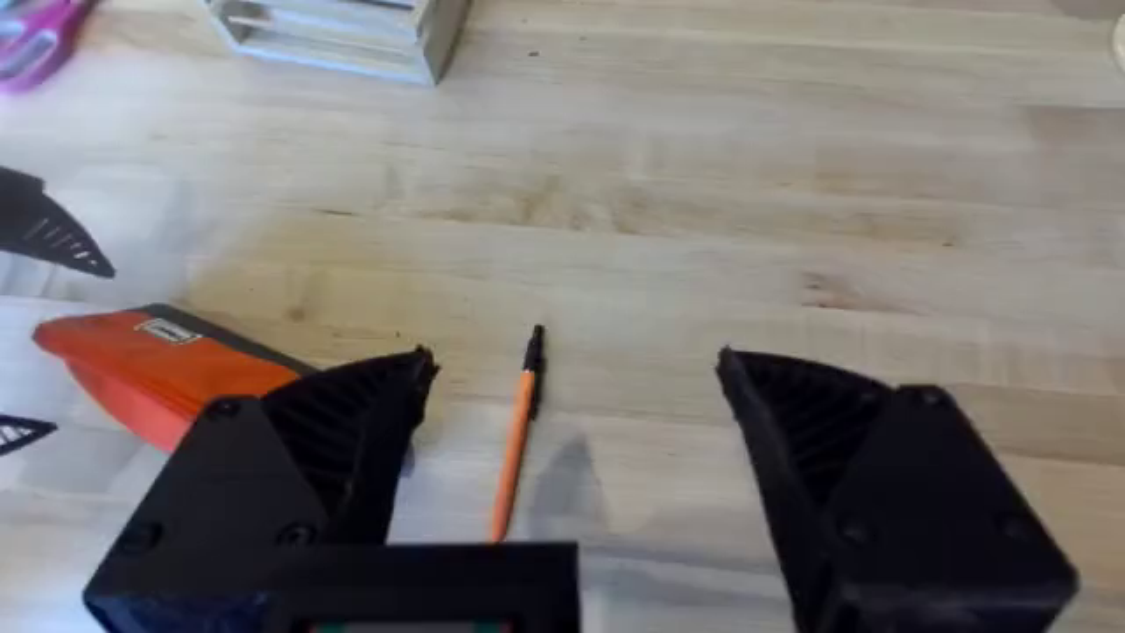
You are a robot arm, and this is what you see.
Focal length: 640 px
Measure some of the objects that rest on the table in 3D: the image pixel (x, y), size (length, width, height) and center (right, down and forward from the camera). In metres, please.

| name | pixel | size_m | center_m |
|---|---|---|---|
| orange pencil case | [153, 368] | [0.137, 0.080, 0.092] | [-0.247, 0.040, 0.420] |

